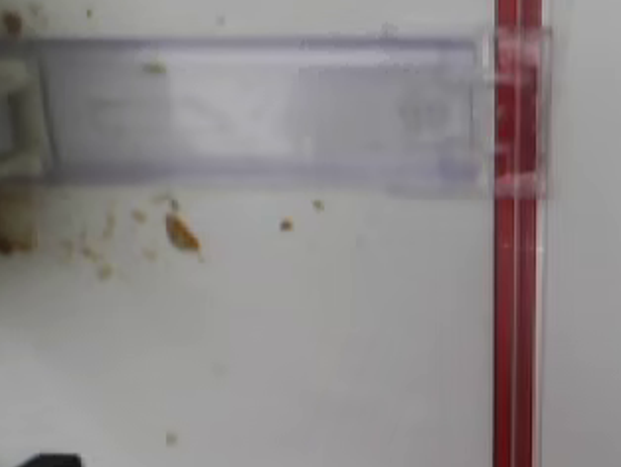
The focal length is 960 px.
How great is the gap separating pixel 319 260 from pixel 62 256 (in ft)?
0.207

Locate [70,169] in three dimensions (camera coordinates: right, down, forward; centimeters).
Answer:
(-5.6, -1.5, 23.8)

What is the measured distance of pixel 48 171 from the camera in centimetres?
23.9

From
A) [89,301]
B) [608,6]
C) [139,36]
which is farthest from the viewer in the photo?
[89,301]

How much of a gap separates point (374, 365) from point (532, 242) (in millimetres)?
50

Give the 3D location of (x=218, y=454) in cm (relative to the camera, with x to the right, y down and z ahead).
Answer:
(-2.4, 5.7, 25.3)

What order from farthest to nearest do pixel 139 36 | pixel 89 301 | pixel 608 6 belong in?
pixel 89 301, pixel 139 36, pixel 608 6

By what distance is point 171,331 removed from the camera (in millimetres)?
246

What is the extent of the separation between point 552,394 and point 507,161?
60 millimetres

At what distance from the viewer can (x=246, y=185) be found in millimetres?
232

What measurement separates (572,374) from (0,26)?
156 millimetres

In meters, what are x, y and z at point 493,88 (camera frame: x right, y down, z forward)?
(0.041, -0.033, 0.215)

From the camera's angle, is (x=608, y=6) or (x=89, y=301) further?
(x=89, y=301)

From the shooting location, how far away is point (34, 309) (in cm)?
25.0

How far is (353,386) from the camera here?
0.793 ft

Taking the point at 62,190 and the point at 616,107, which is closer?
the point at 616,107

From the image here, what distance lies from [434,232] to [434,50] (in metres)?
0.042

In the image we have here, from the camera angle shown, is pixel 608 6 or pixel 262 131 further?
pixel 262 131

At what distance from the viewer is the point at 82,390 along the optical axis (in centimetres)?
25.5

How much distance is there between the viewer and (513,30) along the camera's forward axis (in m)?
0.211

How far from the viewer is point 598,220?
0.718 feet

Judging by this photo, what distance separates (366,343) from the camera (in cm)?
23.8

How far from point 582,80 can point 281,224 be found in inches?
3.06
